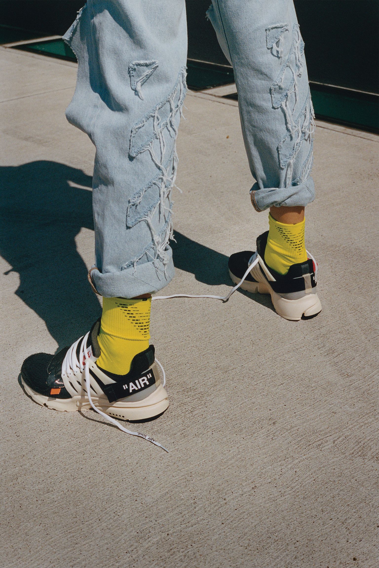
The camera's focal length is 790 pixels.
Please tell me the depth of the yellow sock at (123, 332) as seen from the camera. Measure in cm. Somewhere near 139.3 cm.
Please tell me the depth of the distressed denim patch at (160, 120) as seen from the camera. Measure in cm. Somewhere near 128.0 cm.
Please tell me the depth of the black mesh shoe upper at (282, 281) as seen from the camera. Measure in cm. Somewhere near 170.0 cm.
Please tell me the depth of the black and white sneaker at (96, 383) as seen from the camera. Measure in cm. Somewhere near 144.5 cm.
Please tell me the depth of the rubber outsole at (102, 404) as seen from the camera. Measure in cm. Somewhere near 146.9 cm.
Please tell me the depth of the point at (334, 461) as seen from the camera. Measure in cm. Somewhere near 136.9 cm.
